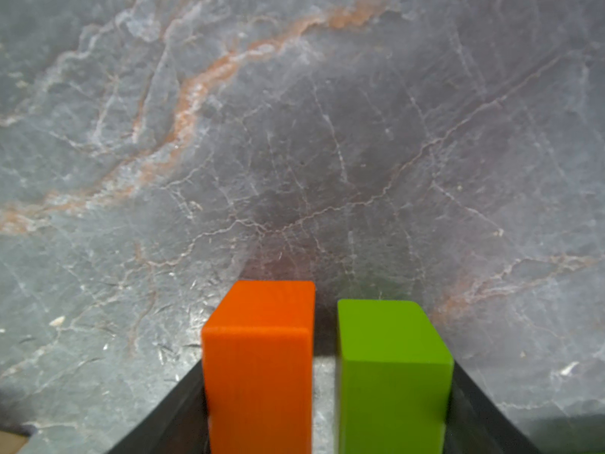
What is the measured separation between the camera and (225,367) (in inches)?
2.70

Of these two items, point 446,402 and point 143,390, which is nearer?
point 446,402

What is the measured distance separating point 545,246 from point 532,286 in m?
0.015

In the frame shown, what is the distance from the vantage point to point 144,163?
0.305ft

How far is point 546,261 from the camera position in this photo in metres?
0.090

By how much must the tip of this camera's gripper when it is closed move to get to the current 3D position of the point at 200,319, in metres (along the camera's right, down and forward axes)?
(-0.051, -0.015, 0.009)

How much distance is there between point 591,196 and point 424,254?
61 mm

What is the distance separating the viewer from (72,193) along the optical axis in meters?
0.097

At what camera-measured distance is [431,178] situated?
0.087m

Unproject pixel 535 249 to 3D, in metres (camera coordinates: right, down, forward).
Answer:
(0.087, 0.008, 0.089)

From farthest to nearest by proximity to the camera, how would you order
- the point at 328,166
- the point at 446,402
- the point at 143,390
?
the point at 143,390 → the point at 328,166 → the point at 446,402

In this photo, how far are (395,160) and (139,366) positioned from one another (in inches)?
5.00

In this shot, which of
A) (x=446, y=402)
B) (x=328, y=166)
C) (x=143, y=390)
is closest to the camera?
(x=446, y=402)

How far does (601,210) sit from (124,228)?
174 millimetres

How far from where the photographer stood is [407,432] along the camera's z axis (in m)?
0.068

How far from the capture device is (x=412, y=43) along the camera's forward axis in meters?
0.078

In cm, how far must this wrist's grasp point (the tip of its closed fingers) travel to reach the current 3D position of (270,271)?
4.0

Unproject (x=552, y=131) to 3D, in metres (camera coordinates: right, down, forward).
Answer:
(0.085, -0.030, 0.080)

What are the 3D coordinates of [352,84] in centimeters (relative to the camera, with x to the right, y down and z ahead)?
(1.7, -4.4, 8.2)

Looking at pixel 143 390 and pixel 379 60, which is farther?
pixel 143 390

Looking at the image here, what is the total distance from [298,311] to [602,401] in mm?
137

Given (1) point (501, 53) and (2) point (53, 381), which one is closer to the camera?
(1) point (501, 53)

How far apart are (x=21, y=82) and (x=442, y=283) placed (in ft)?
0.530

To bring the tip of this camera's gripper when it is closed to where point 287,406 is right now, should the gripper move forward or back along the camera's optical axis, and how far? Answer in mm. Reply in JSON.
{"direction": "back", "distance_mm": 26}

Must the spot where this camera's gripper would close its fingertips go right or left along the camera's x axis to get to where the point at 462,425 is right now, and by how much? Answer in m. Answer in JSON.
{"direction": "right", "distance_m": 0.033}

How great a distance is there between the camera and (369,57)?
80 mm

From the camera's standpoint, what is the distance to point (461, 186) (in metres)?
0.086
